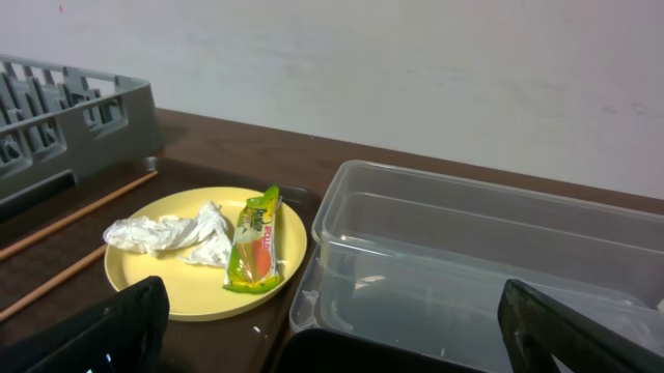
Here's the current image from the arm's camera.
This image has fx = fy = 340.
[request] Is the gripper going to be short of the plate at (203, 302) even after moving 25 cm in the direction it points?
[reply] Nope
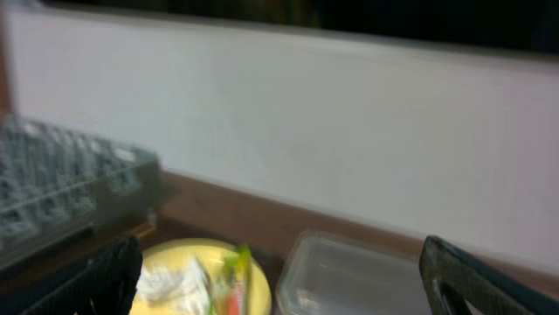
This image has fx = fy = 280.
[request] Is the gripper going to be short of the plate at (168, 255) even after moving 13 cm in the direction it points?
[reply] Yep
